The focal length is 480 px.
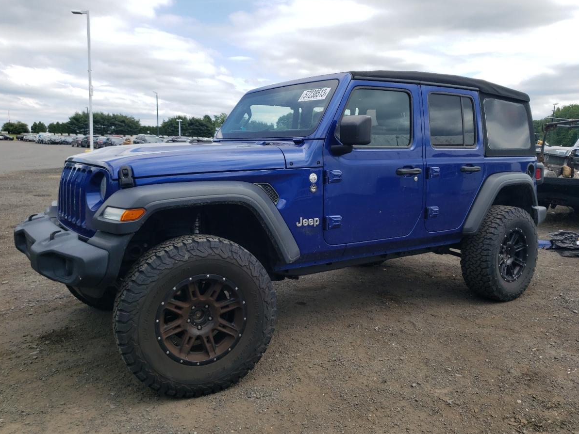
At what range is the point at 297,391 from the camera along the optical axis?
2.85 metres

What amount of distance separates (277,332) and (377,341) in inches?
30.3

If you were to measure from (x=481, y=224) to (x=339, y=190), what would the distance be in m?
1.72

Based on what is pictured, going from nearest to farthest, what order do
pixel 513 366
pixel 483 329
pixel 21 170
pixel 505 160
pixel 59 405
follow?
pixel 59 405 < pixel 513 366 < pixel 483 329 < pixel 505 160 < pixel 21 170

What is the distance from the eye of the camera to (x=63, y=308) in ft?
13.4

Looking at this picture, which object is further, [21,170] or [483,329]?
[21,170]

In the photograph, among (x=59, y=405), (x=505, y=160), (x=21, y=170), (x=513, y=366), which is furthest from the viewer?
(x=21, y=170)

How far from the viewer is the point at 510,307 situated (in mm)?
4384

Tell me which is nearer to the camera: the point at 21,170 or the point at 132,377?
the point at 132,377

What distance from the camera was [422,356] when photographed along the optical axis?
11.0ft

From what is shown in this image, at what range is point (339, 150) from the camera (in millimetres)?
3295

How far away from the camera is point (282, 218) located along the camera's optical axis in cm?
309

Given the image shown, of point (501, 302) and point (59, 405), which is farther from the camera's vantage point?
point (501, 302)

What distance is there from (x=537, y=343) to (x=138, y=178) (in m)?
3.06

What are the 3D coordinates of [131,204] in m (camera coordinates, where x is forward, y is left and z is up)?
(2.55, 0.85, 0.06)

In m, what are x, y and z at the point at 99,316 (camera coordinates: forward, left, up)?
(3.94, 1.57, -0.82)

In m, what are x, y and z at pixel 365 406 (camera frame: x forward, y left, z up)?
(2.70, -0.43, -1.07)

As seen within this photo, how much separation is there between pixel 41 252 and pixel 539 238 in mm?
7125

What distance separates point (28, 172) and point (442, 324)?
17013 millimetres

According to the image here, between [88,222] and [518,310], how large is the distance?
11.9 feet

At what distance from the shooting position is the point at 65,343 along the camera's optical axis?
135 inches

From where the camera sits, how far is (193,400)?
2741 mm

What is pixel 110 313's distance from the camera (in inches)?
159
